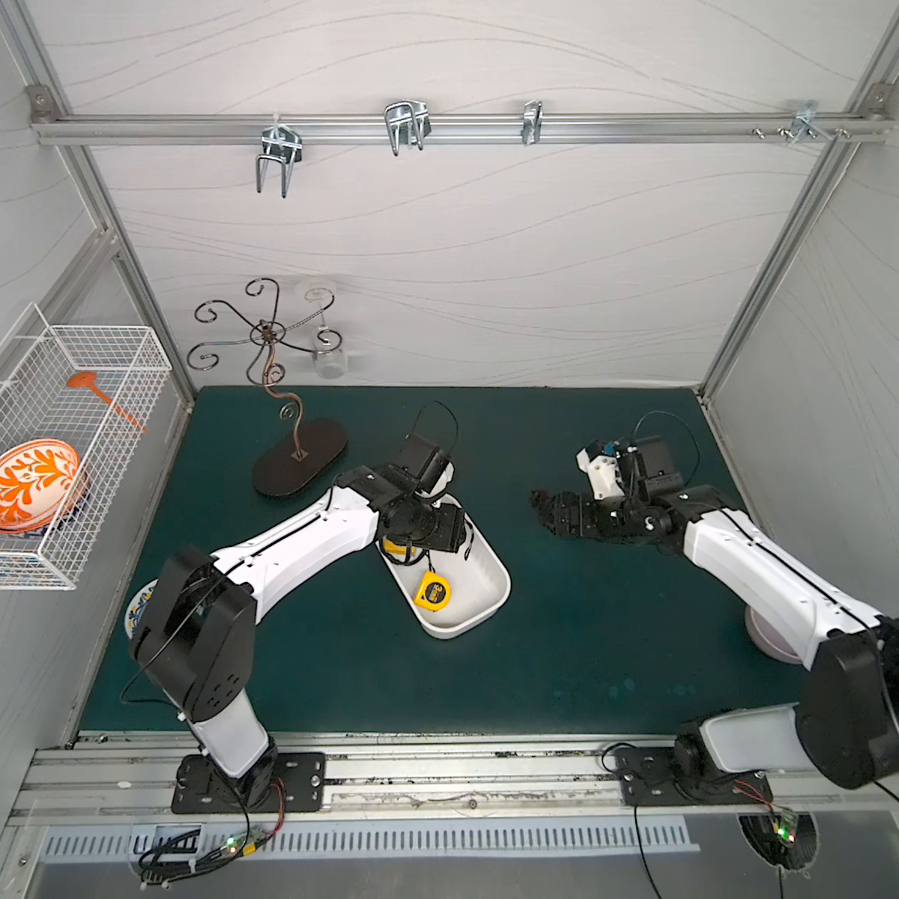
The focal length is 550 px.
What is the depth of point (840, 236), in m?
0.895
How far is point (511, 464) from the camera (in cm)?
83.8
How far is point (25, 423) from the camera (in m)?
0.720
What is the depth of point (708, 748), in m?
0.645
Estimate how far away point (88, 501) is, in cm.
62.3
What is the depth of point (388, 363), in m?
1.189
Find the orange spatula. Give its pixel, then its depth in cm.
(80, 380), 79.2 cm
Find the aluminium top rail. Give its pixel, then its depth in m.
(50, 126), 0.780 m
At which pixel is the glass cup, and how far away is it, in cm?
(330, 359), 102.7 cm
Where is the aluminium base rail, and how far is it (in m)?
(61, 786), 0.757 m
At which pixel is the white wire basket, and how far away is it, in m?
(22, 477), 0.647 m
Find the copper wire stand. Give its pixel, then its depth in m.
(319, 443), 1.088 m
